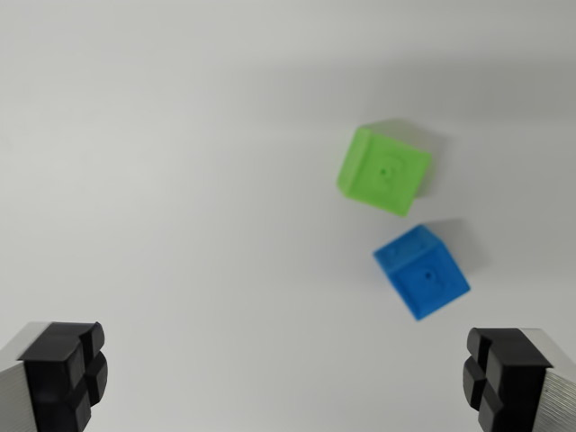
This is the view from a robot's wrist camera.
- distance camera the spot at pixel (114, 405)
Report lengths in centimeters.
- 46.0 centimeters
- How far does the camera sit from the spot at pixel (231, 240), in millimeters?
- 425 millimeters
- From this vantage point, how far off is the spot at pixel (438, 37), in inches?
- 15.3 inches
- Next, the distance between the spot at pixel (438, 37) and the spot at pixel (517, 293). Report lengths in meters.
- 0.254 meters
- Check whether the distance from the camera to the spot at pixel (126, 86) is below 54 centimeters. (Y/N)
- Y
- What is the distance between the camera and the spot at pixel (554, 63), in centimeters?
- 39.7 centimeters
